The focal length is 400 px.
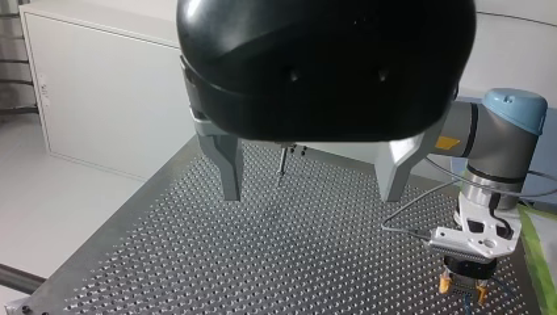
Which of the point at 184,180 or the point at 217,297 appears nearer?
the point at 217,297

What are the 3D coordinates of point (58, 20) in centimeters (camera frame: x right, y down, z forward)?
(-91.7, -61.2, 163.3)

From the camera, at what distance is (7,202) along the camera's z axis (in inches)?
67.56

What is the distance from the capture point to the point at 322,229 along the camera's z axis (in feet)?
2.650

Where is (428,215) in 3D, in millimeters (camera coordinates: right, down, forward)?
(330, 104, 905)

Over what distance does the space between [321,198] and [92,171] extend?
58.93 inches

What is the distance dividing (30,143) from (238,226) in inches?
71.89

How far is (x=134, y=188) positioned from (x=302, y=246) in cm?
139.5

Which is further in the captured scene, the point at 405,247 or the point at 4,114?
the point at 4,114

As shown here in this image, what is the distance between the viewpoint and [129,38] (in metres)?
1.605

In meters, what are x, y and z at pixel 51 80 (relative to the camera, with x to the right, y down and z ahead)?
(-1.035, -0.400, 1.794)

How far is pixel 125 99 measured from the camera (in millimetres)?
1755

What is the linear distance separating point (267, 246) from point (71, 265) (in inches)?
12.72

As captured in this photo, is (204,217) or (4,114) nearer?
(204,217)

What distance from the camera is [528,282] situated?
772 millimetres

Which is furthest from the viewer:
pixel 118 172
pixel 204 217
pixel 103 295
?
pixel 118 172

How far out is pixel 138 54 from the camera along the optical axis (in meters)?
1.631

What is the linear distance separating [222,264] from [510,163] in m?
0.467

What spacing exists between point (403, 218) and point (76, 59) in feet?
5.005

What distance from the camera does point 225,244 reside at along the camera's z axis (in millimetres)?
725

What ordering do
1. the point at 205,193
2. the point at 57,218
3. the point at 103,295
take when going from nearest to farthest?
the point at 103,295 → the point at 205,193 → the point at 57,218

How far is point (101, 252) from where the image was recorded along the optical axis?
2.177ft

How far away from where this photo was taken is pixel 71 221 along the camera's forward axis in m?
1.684
